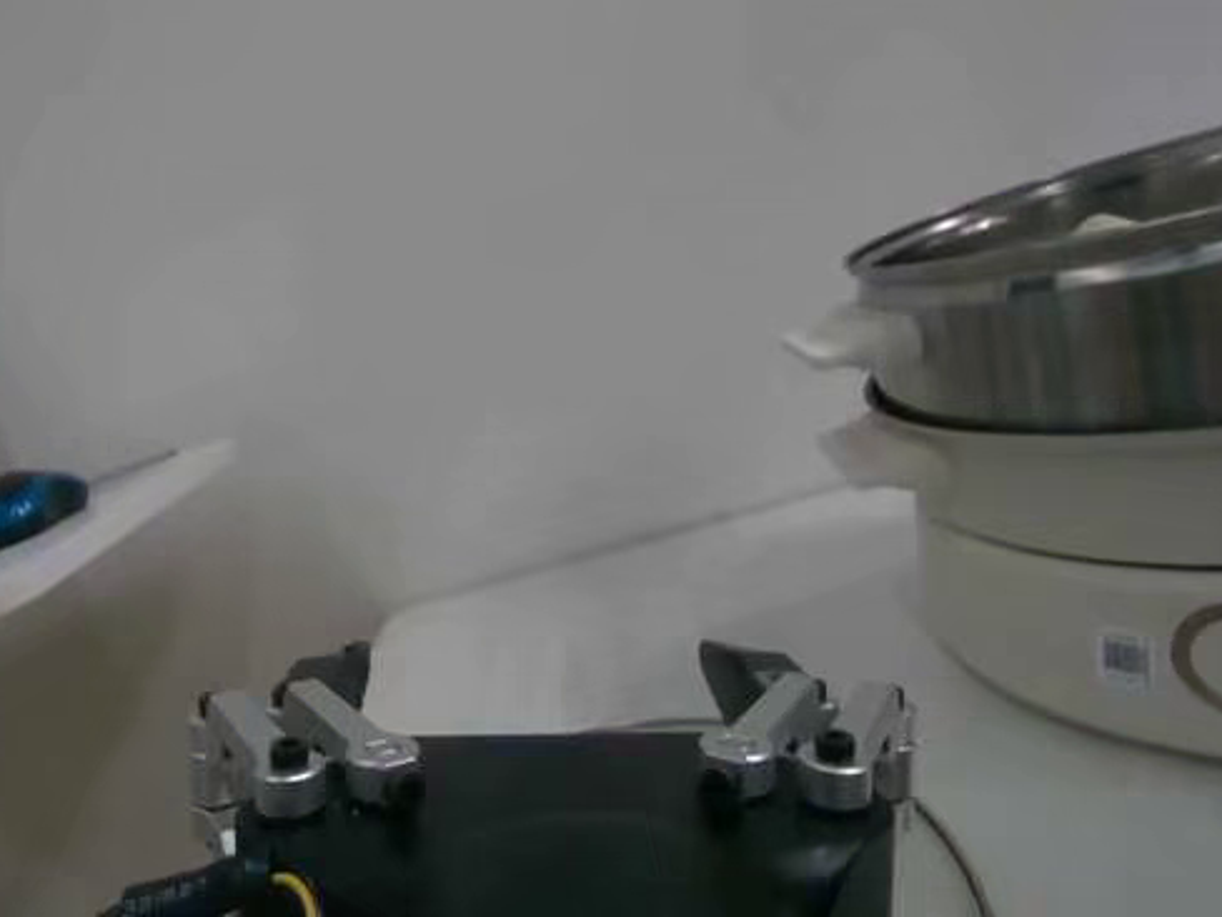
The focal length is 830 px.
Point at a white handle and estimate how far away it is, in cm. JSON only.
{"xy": [867, 339], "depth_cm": 37.1}
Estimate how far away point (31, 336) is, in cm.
74.7
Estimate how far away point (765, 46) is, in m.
0.643
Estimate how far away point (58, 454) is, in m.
0.770
